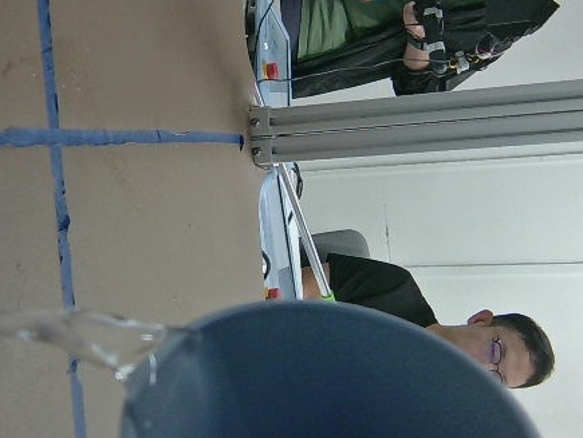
Q: How far off is point <393, 281> from whoever took this picture, in cm? Digits only.
A: 162.3
Q: What's the 3D distance point <393, 281> to point <315, 42>, in cm? Digits only.
A: 65.5
Q: Estimate, in the real 3D scene, the distance from point <63, 256> to point <211, 94>. Give it in cm. Digits only.
A: 28.3
